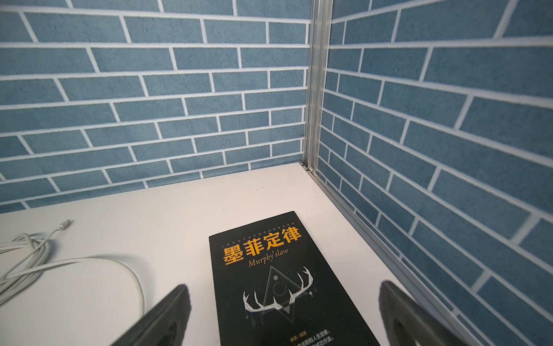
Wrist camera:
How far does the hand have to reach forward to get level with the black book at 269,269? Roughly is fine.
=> Roughly 12cm.
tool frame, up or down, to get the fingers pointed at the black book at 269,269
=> It's down.
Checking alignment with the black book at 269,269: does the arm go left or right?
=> Left, I think.
